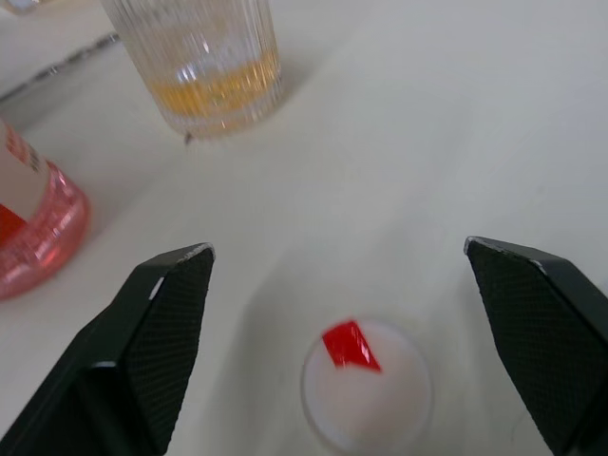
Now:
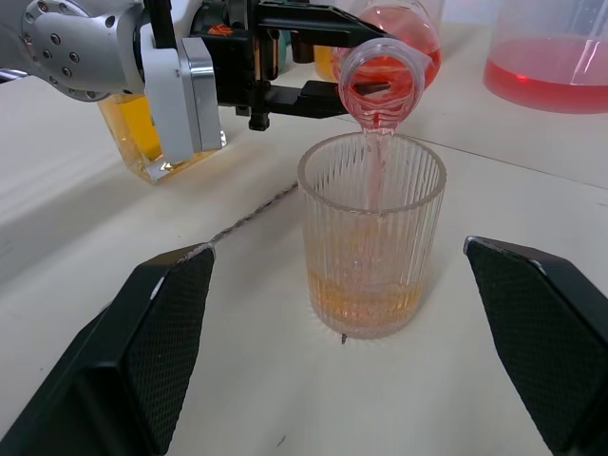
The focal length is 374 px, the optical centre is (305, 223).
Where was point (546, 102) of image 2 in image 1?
out of view
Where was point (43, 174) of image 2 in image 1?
out of view
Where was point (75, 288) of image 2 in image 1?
out of view
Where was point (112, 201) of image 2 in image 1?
out of view
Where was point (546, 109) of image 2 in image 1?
out of view
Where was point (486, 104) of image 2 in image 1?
out of view
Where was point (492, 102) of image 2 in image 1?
out of view
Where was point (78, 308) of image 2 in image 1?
out of view
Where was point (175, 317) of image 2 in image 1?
on the gripper
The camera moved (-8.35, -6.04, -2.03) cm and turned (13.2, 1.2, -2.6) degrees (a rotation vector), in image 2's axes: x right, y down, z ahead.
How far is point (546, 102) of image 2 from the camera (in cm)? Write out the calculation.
In image 1: out of view, so can't triangulate
Depth ≈ 38.6 cm
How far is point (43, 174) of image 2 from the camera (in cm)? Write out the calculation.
In image 1: out of view, so can't triangulate
Depth ≈ 35.6 cm
